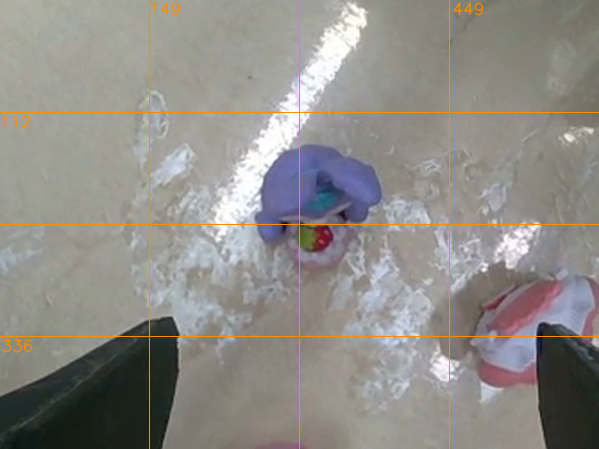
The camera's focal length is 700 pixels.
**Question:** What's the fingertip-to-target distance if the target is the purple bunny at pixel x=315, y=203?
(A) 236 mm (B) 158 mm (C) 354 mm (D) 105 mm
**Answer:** (D)

